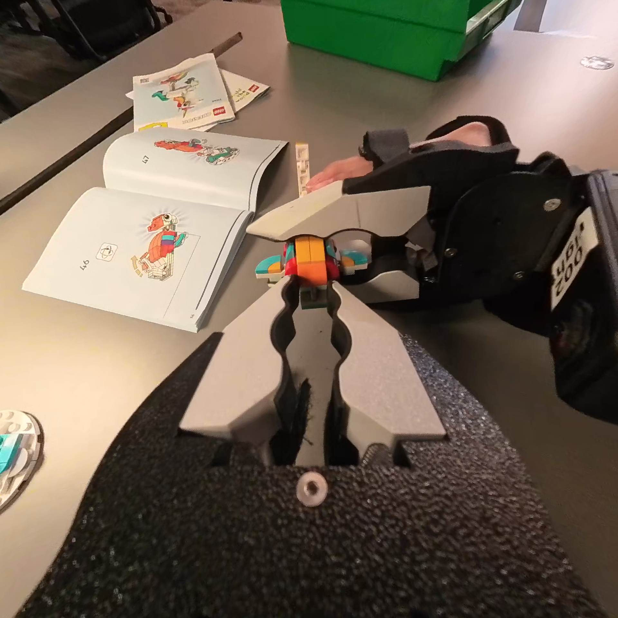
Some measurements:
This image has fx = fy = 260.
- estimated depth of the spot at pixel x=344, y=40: 36.7 centimeters
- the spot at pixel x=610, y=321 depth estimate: 7.4 centimeters
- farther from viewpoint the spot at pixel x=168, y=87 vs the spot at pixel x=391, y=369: the spot at pixel x=168, y=87
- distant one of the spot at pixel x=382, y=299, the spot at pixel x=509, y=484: the spot at pixel x=382, y=299
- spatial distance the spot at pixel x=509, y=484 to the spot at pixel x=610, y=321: 5.9 centimeters
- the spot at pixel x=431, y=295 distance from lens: 16.4 centimeters
